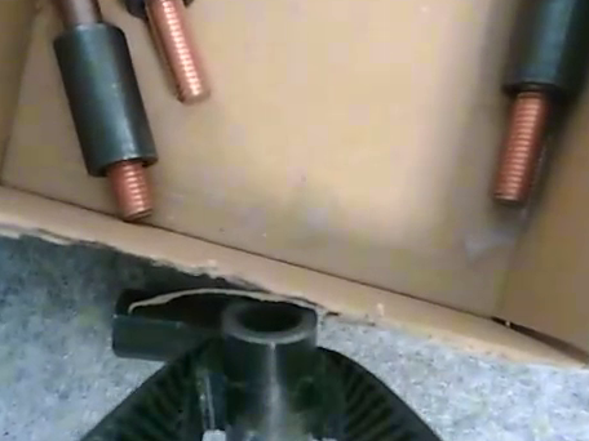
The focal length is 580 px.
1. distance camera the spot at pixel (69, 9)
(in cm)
15 centimeters
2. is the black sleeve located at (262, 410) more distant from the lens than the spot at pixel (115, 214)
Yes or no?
No
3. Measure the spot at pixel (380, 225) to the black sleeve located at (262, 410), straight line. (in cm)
7 centimeters
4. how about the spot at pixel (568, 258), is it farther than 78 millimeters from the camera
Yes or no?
Yes
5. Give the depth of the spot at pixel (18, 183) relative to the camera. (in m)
0.16 meters
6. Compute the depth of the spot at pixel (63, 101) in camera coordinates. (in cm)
16 centimeters
